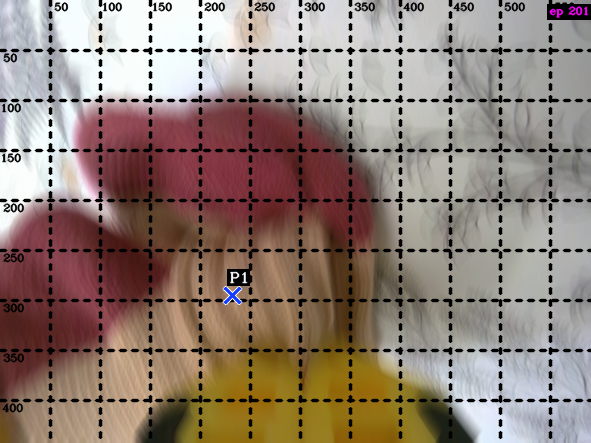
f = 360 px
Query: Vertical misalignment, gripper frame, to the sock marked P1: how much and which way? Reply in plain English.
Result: Approximately 23 mm up.
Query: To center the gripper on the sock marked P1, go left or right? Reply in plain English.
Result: The sock marked P1? left.
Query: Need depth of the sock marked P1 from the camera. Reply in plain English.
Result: Depth: 80 mm.
